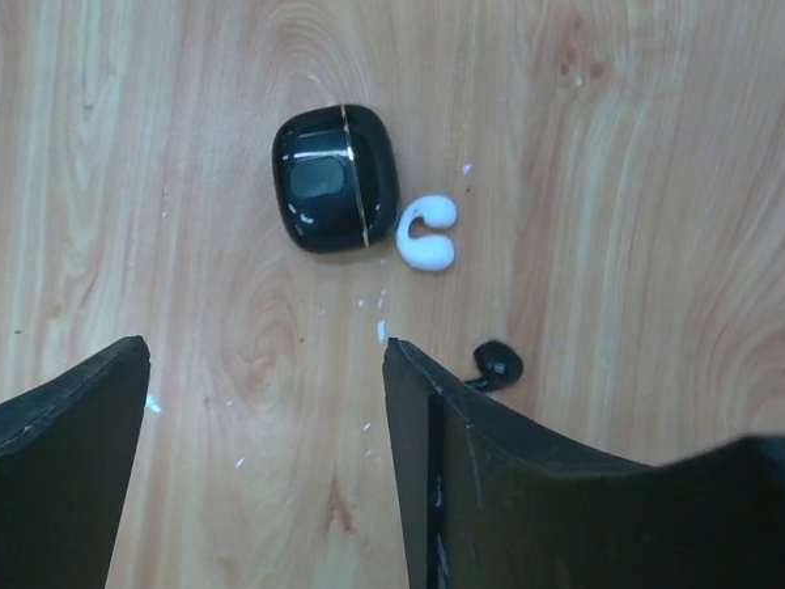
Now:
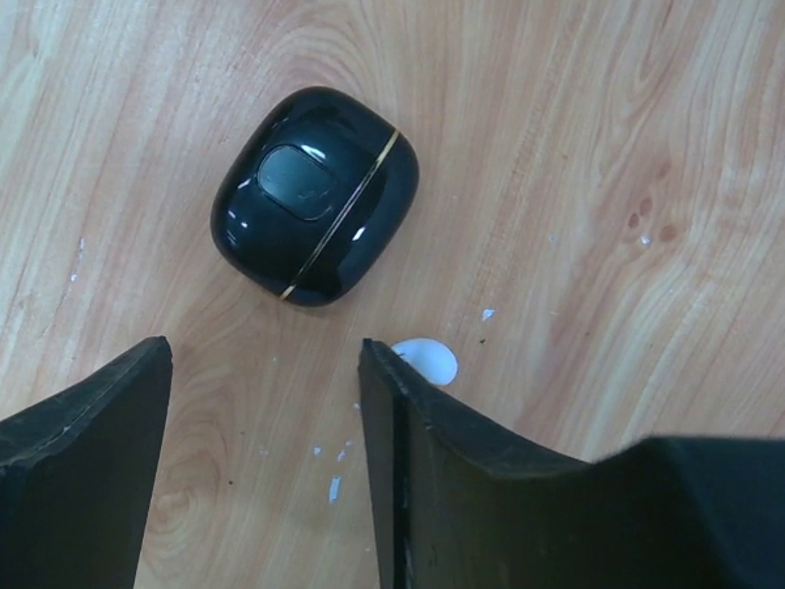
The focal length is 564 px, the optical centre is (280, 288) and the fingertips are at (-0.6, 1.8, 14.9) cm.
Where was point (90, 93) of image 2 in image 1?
[153, 89]
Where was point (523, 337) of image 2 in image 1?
[500, 179]
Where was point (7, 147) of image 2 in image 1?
[107, 137]
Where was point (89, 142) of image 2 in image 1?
[158, 121]
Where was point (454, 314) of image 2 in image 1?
[440, 174]
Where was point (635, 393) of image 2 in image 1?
[609, 198]
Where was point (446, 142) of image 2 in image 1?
[401, 51]
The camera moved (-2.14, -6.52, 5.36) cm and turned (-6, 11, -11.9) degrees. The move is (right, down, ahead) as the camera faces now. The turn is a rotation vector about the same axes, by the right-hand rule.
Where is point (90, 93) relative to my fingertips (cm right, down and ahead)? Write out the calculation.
Same point in image 1: (153, 89)
Lens distortion: small
Corrected for the turn = (153, 89) rotated by (6, -11, 11.9) degrees = (81, -31)
Parallax in y = -31 - 93 = -124 px
Pixels from centre = -31 - 288 = -319 px
Depth = (focal length * move down - pixels from centre * move ahead) / parallax = (564 * (-6.52) - (-319) * 5.36) / (-124) = (-3677.28 - (-1709.84)) / (-124) = -1967.44 / (-124) = 15.9 cm
Right of the camera = (x - centre x) * depth / focal length = (90 - 280) * 15.9 / 564 = -5.4 cm
Down from the camera = (y - centre y) * depth / focal length = (93 - 288) * 15.9 / 564 = -5.5 cm
From the fingertips = (right, down, depth) - fingertips = (-5.4, -5.5, 15.9) - (-0.6, 1.8, 14.9) = (-4.8, -7.3, 1.0) cm
Would the fingertips close on that exact spot? no
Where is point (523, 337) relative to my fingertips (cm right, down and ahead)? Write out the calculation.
Same point in image 1: (500, 179)
Lens distortion: small
Corrected for the turn = (500, 179) rotated by (6, -11, 11.9) degrees = (409, 160)
Parallax in y = 160 - 337 = -177 px
Pixels from centre = 160 - 288 = -128 px
Depth = (focal length * move down - pixels from centre * move ahead) / parallax = (564 * (-6.52) - (-128) * 5.36) / (-177) = (-3677.28 - (-686.08)) / (-177) = -2991.2 / (-177) = 16.9 cm
Right of the camera = (x - centre x) * depth / focal length = (523 - 280) * 16.9 / 564 = 7.3 cm
Down from the camera = (y - centre y) * depth / focal length = (337 - 288) * 16.9 / 564 = 1.5 cm
From the fingertips = (right, down, depth) - fingertips = (7.3, 1.5, 16.9) - (-0.6, 1.8, 14.9) = (7.9, -0.3, 2.0) cm
Would the fingertips close on that exact spot? no
